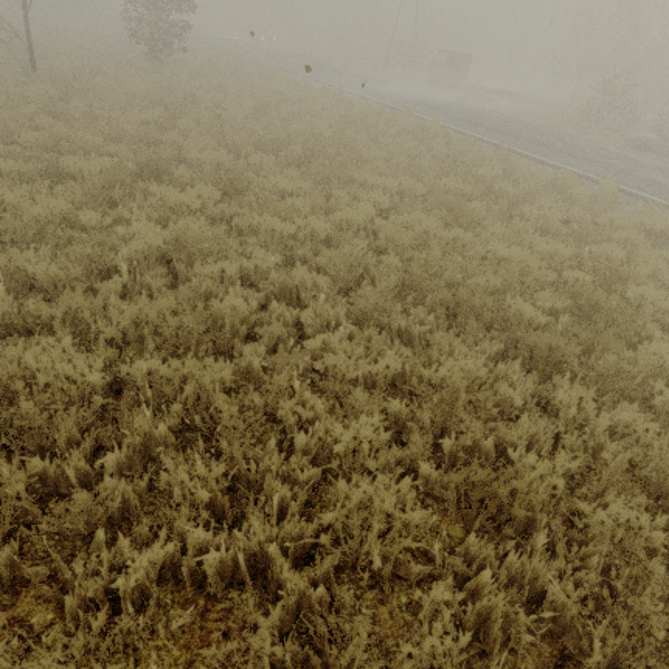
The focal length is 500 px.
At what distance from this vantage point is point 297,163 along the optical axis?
11.4 meters

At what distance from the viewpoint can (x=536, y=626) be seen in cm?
316

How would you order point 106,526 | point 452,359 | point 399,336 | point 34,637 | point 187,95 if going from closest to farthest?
point 34,637 < point 106,526 < point 452,359 < point 399,336 < point 187,95

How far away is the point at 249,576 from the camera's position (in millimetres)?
3501

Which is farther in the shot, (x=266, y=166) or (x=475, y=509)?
(x=266, y=166)

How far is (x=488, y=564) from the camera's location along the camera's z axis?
3.18 m

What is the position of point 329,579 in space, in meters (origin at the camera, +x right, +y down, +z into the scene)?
(-0.01, 1.58, 3.42)

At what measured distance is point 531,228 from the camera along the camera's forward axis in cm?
923

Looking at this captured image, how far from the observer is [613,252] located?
8.04 meters

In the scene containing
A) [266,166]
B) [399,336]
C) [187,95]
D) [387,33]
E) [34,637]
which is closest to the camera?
[34,637]

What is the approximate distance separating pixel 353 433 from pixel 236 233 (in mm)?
4838

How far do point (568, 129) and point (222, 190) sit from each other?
67.9 feet

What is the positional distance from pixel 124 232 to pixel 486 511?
5.57m

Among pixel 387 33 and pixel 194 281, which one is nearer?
pixel 194 281

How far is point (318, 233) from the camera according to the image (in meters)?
7.44

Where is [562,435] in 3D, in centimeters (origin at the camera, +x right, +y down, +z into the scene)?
(206, 89, 442)

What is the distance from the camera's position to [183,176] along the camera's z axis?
28.8 feet

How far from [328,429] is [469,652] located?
71.7 inches

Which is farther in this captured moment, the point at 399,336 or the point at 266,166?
the point at 266,166

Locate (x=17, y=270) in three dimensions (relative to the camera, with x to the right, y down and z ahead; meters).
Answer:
(-3.47, -0.74, 5.72)

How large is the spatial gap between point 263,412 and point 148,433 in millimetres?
961

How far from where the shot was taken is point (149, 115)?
1270cm
